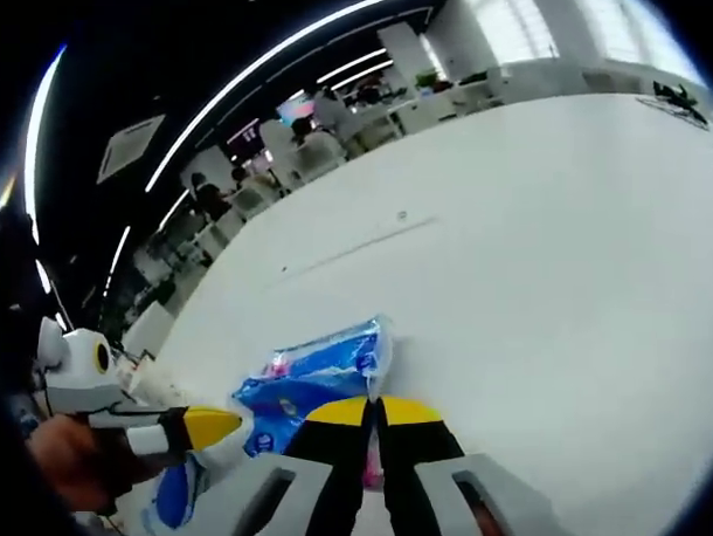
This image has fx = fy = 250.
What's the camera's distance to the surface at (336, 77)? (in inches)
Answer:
158.5 in
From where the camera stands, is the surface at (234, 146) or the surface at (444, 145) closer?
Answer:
The surface at (444, 145)
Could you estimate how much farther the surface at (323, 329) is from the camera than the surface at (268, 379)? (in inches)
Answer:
3.1 in
